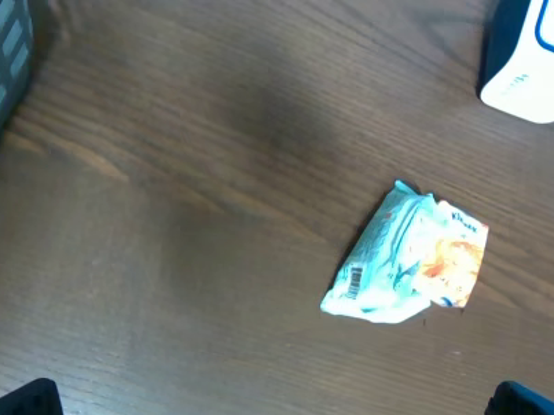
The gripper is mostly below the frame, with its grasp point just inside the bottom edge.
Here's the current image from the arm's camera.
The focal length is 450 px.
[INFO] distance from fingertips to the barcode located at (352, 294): 10 inches
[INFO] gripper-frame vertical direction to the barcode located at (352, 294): down
